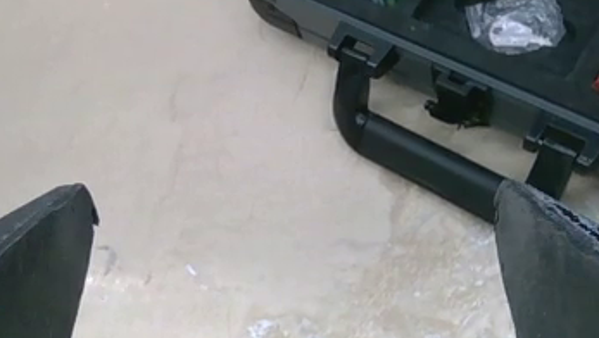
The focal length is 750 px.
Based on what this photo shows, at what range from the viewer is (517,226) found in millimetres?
136

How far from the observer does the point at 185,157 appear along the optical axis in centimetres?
47.6

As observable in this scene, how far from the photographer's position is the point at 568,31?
395 mm

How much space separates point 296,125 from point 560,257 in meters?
0.36

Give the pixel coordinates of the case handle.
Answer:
[413,149]

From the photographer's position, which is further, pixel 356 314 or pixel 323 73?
pixel 323 73

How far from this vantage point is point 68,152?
0.50 meters

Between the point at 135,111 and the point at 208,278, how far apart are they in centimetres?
13.6

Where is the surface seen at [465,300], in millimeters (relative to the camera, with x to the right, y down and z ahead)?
(85, 67, 392)

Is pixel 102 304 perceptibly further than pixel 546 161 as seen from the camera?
Yes

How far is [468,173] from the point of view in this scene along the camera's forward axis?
15.53 inches

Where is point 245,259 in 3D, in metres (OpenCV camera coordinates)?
(-0.031, 0.051, 0.435)

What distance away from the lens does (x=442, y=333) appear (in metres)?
0.39

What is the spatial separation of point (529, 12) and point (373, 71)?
9.1 centimetres

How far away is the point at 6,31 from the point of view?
1.877 ft

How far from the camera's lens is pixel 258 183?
1.490 ft

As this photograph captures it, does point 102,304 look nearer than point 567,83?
No

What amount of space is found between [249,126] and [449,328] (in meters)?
0.17
